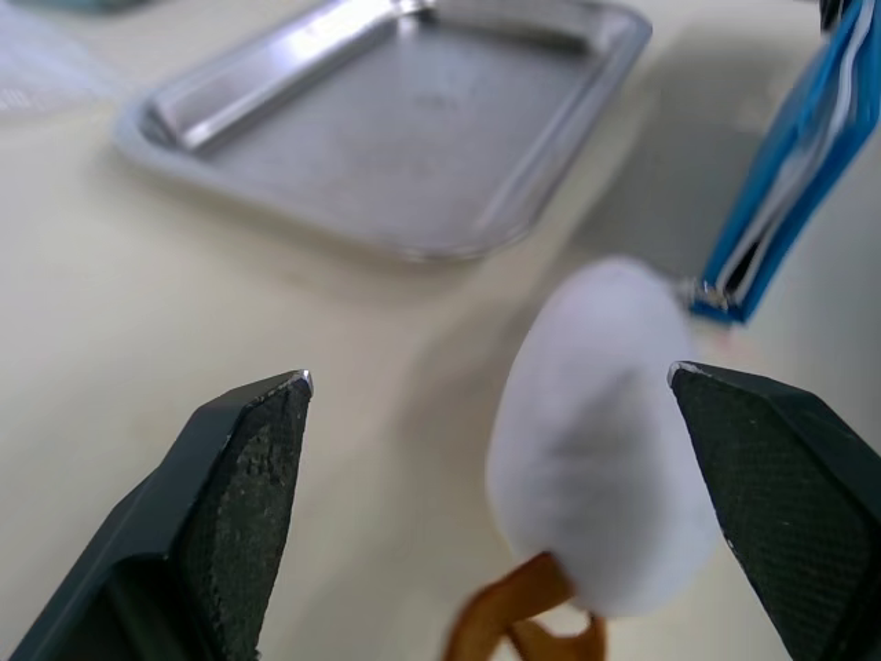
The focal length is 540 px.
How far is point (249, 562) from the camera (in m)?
0.070
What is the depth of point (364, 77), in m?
0.356
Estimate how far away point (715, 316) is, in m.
0.197
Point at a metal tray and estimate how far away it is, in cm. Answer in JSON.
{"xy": [415, 130], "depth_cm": 30.8}
